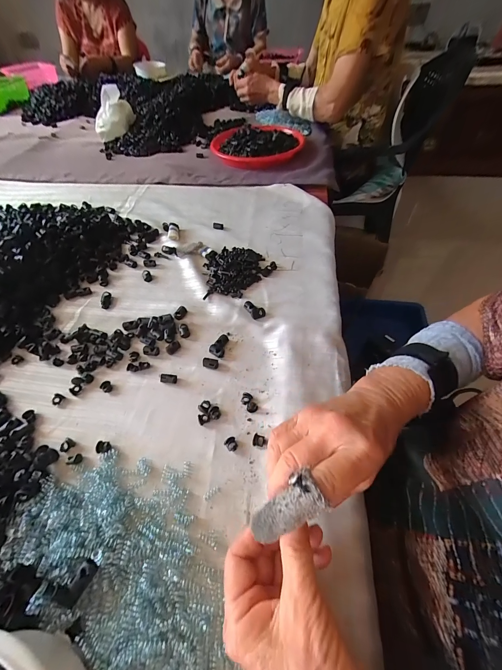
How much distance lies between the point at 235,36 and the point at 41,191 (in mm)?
800

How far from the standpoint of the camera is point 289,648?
15.4cm

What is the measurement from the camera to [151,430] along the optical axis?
1.018 ft

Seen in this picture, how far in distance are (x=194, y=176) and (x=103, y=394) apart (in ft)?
1.755

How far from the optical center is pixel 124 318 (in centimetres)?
41.0

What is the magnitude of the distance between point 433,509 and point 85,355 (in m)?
0.433

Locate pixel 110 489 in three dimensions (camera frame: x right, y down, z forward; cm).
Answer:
(-13.6, 14.9, 26.5)

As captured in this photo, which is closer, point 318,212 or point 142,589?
point 142,589

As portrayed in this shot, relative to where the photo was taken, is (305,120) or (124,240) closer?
(124,240)

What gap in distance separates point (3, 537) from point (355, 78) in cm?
79.9

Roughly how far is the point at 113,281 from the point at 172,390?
0.241 metres

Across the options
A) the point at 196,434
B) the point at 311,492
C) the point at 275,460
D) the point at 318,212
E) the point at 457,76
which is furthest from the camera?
the point at 457,76

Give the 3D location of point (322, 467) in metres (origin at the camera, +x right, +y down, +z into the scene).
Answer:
(0.046, 0.085, 0.177)

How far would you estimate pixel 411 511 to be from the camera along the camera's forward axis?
0.285 meters

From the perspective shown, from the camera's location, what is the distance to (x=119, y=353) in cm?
37.0

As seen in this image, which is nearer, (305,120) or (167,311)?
(167,311)

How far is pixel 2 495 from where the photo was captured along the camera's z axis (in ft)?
0.840

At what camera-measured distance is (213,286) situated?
0.434 m

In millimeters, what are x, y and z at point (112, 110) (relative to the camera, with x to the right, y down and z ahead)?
(-387, -628, 767)

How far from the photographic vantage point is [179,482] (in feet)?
0.899

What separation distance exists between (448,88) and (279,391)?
739 mm

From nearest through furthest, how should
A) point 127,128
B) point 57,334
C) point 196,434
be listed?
1. point 196,434
2. point 57,334
3. point 127,128

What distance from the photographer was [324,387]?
331 mm
